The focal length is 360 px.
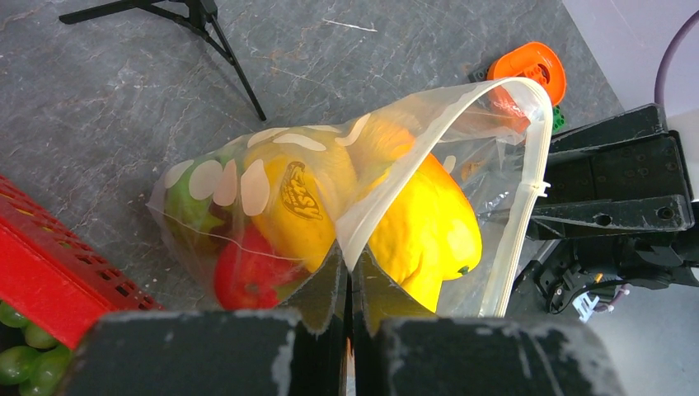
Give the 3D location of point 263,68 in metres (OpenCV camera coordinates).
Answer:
(-0.097, -0.138, 0.374)

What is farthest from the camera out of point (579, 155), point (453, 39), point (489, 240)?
point (453, 39)

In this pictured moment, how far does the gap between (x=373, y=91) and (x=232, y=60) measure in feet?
0.55

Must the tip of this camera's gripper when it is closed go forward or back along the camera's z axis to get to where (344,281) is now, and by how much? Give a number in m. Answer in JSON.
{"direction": "back", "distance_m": 0.052}

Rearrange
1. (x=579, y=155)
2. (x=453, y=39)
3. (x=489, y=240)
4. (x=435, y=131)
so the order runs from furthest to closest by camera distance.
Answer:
(x=453, y=39) > (x=579, y=155) > (x=489, y=240) > (x=435, y=131)

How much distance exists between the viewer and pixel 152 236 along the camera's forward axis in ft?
1.05

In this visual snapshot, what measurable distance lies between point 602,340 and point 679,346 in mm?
197

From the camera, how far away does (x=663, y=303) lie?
0.60m

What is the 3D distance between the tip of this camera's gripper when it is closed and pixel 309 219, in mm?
24

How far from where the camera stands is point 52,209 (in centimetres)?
29.4

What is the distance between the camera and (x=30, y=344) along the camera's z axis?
7.51 inches

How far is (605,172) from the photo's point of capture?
0.833 feet

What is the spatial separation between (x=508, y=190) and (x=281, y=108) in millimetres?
250

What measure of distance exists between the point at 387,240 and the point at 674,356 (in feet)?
2.40

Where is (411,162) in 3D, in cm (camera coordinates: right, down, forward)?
(2.0, -1.3, 12.4)

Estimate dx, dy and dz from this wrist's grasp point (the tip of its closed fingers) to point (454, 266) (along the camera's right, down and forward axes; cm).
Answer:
(5.0, 1.4, 2.3)

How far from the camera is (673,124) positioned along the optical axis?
23.4 cm

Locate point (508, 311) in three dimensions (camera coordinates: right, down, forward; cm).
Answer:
(20.1, 14.8, 46.7)

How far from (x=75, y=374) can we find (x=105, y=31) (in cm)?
39.2

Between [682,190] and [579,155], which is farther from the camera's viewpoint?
[579,155]

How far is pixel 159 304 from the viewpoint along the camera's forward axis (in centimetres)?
30.3

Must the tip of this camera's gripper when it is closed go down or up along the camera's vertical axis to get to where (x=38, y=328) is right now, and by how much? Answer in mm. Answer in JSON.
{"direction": "down", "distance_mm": 52}

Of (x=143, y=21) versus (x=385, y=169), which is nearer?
(x=385, y=169)

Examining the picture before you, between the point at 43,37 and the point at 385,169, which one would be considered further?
the point at 43,37

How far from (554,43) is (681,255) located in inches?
14.79

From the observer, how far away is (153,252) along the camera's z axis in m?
0.32

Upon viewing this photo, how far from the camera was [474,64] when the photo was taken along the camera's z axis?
48.9 centimetres
